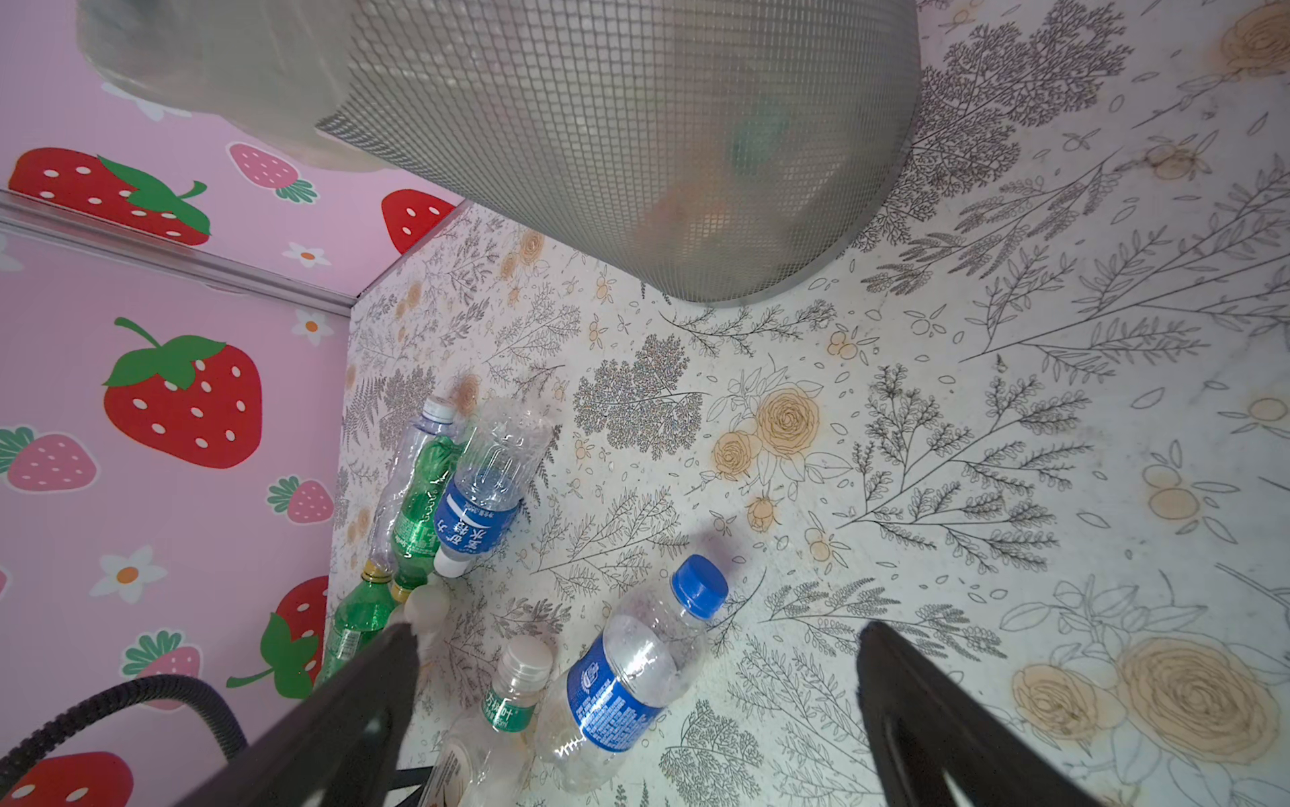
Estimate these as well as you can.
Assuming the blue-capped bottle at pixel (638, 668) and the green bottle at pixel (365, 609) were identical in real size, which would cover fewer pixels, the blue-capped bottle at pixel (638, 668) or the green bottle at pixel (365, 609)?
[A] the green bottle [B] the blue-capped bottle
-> [A] the green bottle
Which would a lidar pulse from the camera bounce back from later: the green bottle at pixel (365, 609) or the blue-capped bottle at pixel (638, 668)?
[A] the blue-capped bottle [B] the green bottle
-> [B] the green bottle
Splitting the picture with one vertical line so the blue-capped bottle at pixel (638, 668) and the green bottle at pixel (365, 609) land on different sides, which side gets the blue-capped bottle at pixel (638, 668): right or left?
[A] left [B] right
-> [B] right
